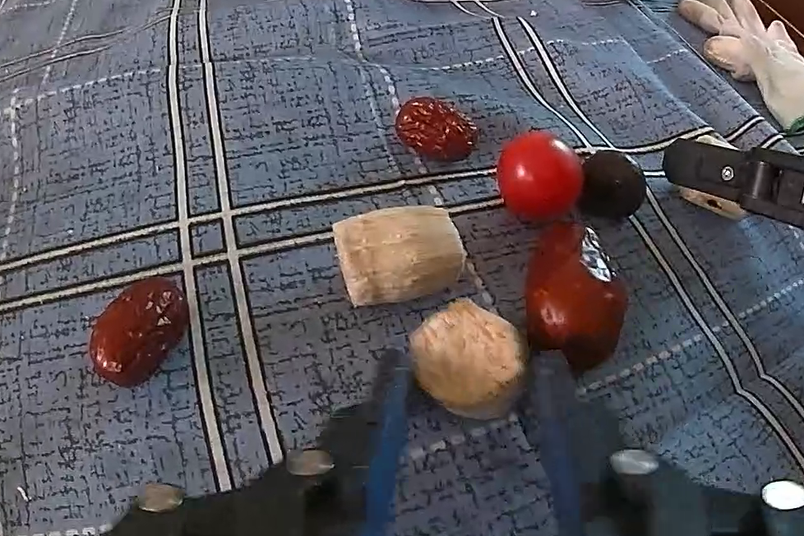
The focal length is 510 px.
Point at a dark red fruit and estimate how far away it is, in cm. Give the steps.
Position in the image: (431, 127)
Opposite edges: (399, 111), (472, 148)
Apparent size = sqrt((472 - 399)^2 + (148 - 111)^2) = 82 px
Real size ≈ 3.0 cm
Depth = focal length * real size / apparent size = 510 * 3.0 / 82 = 18.7 cm
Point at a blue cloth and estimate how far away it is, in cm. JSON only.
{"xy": [56, 116], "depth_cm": 13.8}
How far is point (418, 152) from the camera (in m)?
0.181
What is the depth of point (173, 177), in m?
0.151
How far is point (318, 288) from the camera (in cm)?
14.2
